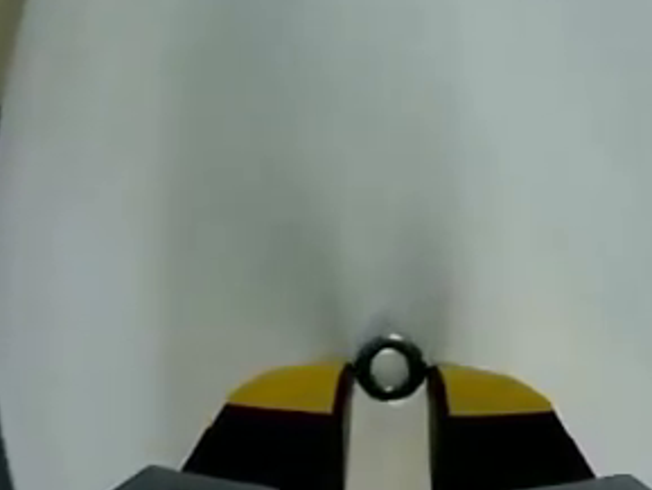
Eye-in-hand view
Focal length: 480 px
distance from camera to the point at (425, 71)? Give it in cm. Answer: 13.3 cm
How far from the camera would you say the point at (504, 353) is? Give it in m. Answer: 0.124 m
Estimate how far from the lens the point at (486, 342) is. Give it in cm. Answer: 12.5 cm
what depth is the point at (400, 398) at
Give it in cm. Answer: 12.6 cm
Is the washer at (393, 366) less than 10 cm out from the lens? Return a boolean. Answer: False
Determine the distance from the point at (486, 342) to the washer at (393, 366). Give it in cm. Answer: 2.6 cm
